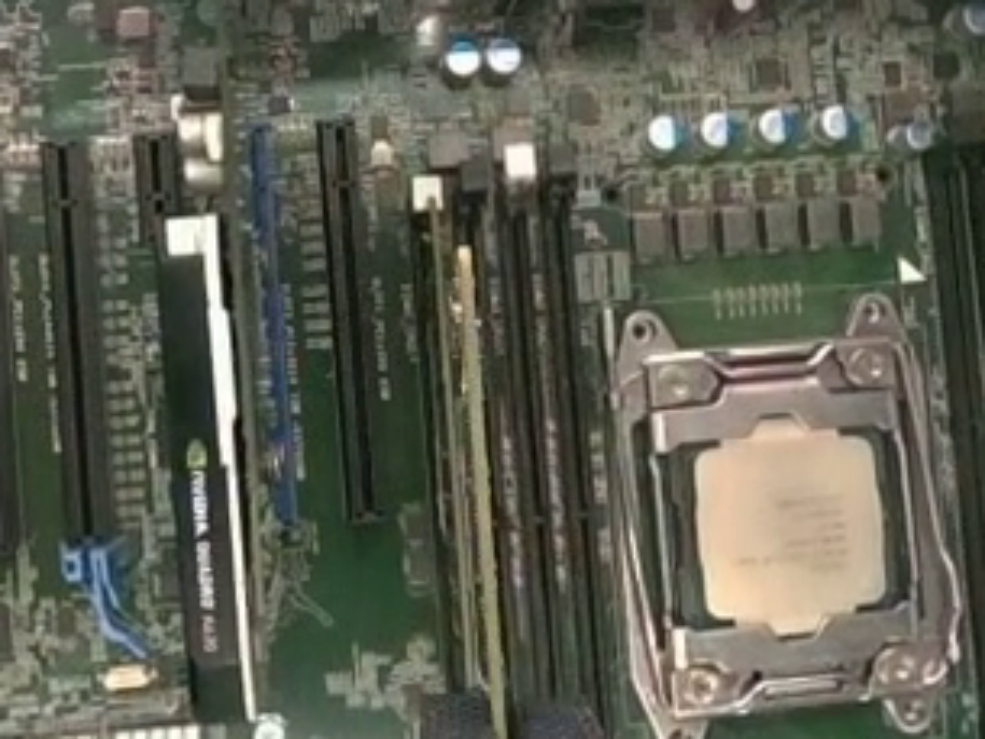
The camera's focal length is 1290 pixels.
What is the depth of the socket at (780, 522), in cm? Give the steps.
Real size ~ 8.3 cm
Opposite edges: (758, 344), (804, 705)
Apparent size = sqrt((804 - 758)**2 + (705 - 344)**2) = 364 px
Depth = focal length * real size / apparent size = 1290 * 8.3 / 364 = 29.4 cm
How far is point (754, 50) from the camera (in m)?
0.30
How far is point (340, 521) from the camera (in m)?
0.29
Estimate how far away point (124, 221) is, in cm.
29.1
